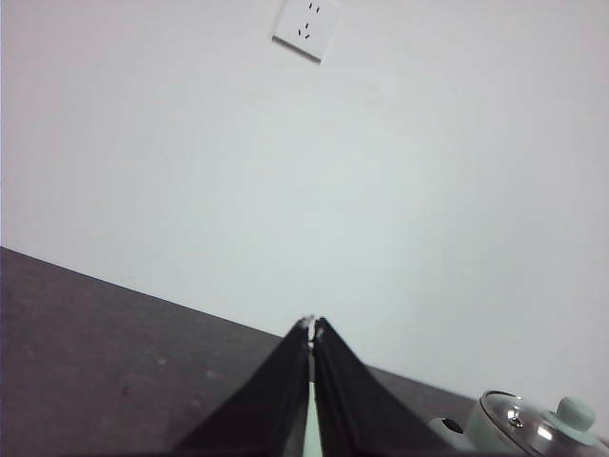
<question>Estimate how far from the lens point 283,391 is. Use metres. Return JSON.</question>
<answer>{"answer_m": 0.083}</answer>
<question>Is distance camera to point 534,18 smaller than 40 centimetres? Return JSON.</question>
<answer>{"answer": false}</answer>
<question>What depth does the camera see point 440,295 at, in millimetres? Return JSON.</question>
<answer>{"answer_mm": 835}</answer>
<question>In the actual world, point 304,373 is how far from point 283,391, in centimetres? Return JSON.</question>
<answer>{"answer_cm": 1.9}</answer>
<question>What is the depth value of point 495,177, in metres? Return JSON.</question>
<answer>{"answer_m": 0.811}</answer>
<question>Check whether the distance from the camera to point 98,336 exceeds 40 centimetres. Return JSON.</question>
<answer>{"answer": true}</answer>
